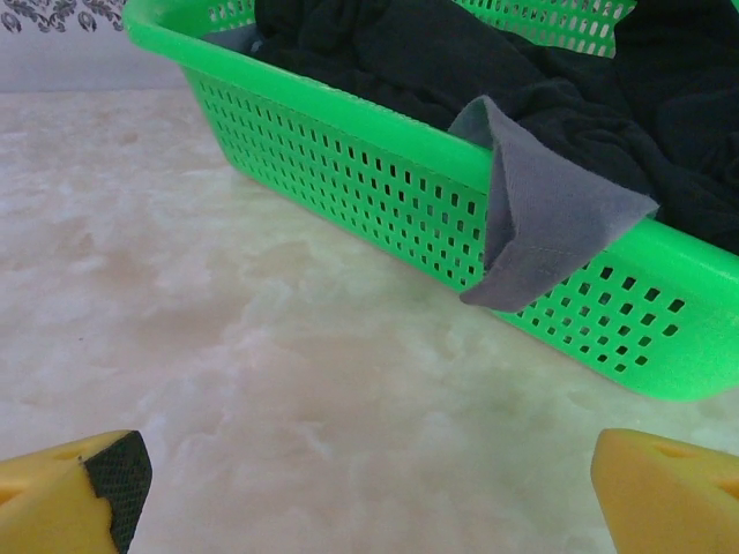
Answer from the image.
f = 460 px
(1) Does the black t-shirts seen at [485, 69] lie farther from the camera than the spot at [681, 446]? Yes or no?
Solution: yes
